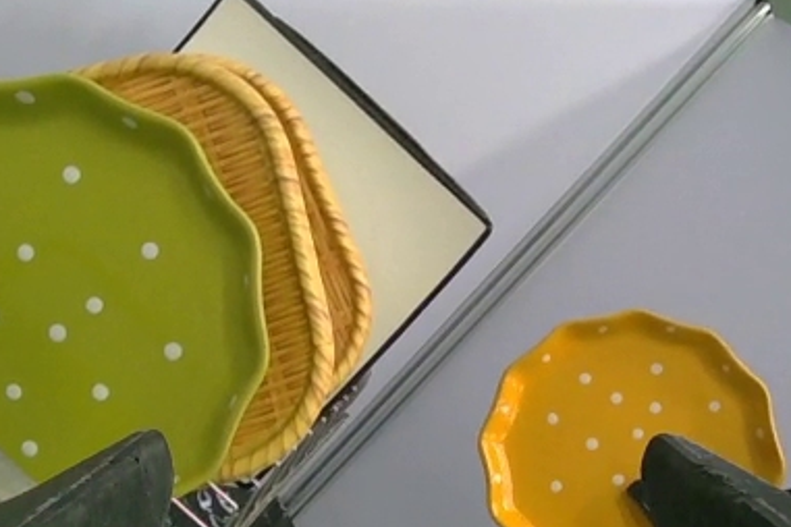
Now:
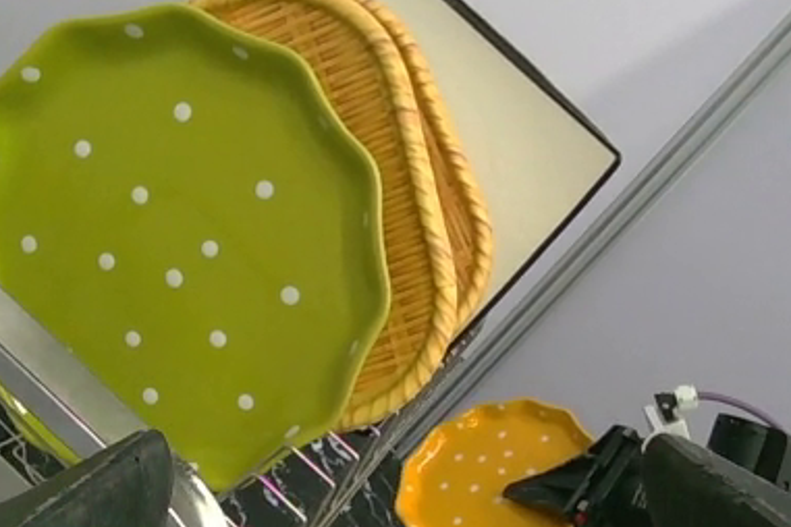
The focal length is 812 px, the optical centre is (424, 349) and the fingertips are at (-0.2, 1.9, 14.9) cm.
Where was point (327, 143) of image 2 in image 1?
[211, 209]
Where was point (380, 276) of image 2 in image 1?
[259, 334]
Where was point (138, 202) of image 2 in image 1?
[23, 259]
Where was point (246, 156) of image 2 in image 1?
[131, 219]
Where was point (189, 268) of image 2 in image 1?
[73, 324]
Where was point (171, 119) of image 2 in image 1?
[59, 181]
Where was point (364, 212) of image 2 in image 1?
[244, 274]
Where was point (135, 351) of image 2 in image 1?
[16, 404]
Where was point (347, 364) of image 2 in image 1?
[227, 416]
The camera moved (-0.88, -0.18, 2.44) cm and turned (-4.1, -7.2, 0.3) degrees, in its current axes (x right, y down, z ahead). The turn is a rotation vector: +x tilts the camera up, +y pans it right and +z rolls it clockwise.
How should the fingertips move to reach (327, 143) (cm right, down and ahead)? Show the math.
Match in image 1: (211, 209)
Lens distortion: small, but there's too little parallax to triangulate reliably
Depth ≈ 31.2 cm
Right of the camera = (x - centre x) * depth / focal length = (327 - 424) * 31.2 / 812 = -3.7 cm
Down from the camera = (y - centre y) * depth / focal length = (143 - 349) * 31.2 / 812 = -7.9 cm
From the fingertips = (right, down, depth) - fingertips = (-3.7, -7.9, 31.2) - (-0.2, 1.9, 14.9) = (-3.5, -9.8, 16.3) cm
Between the fingers? no
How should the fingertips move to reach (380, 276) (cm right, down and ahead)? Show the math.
Match in image 1: (259, 334)
Lens distortion: small, but there's too little parallax to triangulate reliably
Depth ≈ 30.7 cm
Right of the camera = (x - centre x) * depth / focal length = (380 - 424) * 30.7 / 812 = -1.7 cm
Down from the camera = (y - centre y) * depth / focal length = (276 - 349) * 30.7 / 812 = -2.8 cm
From the fingertips = (right, down, depth) - fingertips = (-1.7, -2.8, 30.7) - (-0.2, 1.9, 14.9) = (-1.5, -4.7, 15.8) cm
Between the fingers? no
